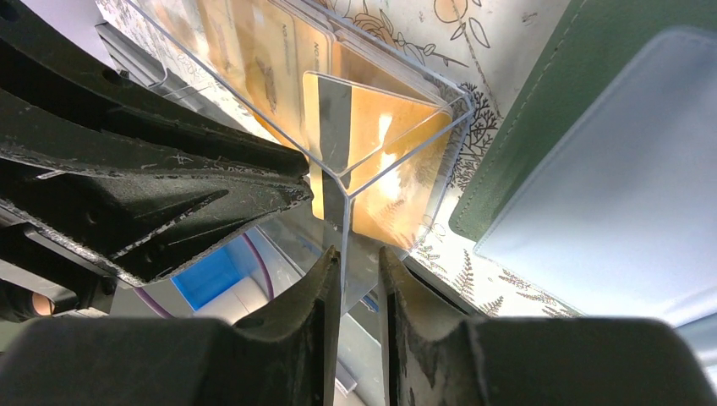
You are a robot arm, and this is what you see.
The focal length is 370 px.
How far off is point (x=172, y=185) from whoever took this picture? Estimated at 13.5 cm.
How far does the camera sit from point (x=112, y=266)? The camera is 13.9 cm from point (x=112, y=266).
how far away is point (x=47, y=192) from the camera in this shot Estimated at 11.8 cm.
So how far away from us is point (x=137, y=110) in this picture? 13.1 cm.
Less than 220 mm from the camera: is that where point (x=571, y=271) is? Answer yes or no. Yes
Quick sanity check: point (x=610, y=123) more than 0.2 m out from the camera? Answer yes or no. No
